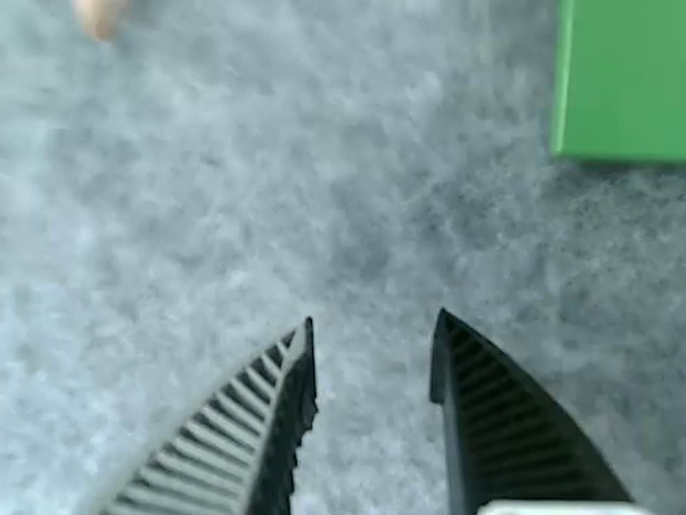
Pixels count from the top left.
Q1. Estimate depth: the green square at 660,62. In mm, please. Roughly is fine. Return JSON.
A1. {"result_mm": 112}

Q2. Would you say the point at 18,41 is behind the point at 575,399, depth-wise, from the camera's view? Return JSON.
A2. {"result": true}

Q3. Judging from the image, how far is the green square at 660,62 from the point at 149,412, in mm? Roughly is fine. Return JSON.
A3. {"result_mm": 137}

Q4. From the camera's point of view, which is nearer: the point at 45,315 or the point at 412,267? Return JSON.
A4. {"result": "point at 412,267"}

